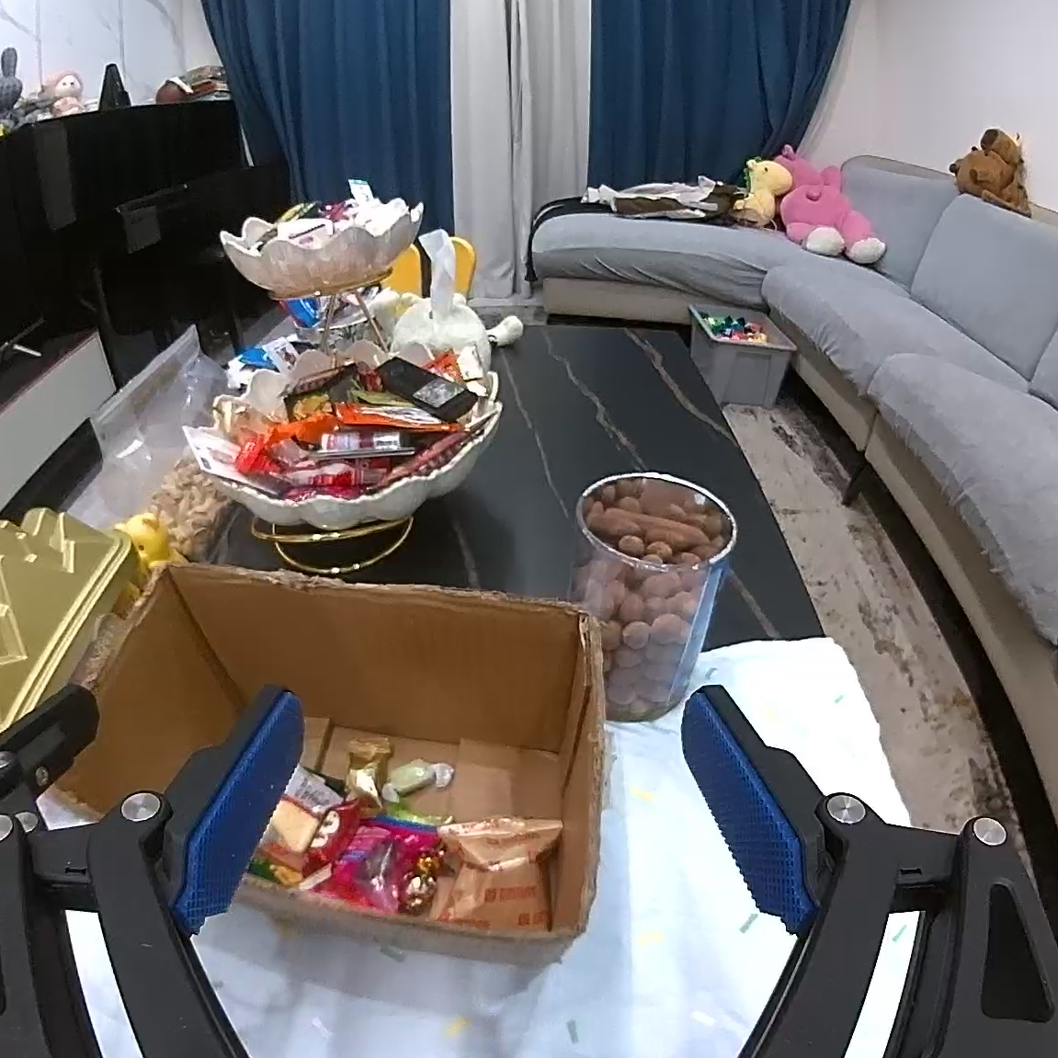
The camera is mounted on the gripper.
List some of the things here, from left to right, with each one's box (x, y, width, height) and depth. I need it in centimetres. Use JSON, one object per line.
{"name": "brown cardboard box", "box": [60, 565, 545, 399], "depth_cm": 30.4}
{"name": "candy packet", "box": [247, 855, 57, 33], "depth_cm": 26.9}
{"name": "candy packet", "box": [256, 796, 66, 76], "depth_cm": 28.0}
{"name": "candy packet", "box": [284, 766, 59, 49], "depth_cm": 30.3}
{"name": "candy packet", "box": [304, 801, 57, 74], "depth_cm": 28.8}
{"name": "candy packet", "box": [317, 818, 121, 96], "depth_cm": 26.6}
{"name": "candy packet", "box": [336, 403, 122, 30], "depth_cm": 45.6}
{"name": "candy packet", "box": [347, 736, 45, 80], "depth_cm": 34.3}
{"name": "candy packet", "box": [381, 759, 73, 45], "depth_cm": 32.6}
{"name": "candy packet", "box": [438, 817, 125, 114], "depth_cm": 25.5}
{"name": "clear plastic jar", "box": [571, 472, 166, 249], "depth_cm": 35.4}
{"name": "grey plastic bin", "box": [690, 307, 105, 99], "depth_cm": 148.8}
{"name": "pink plush toy", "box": [777, 146, 109, 119], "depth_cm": 164.8}

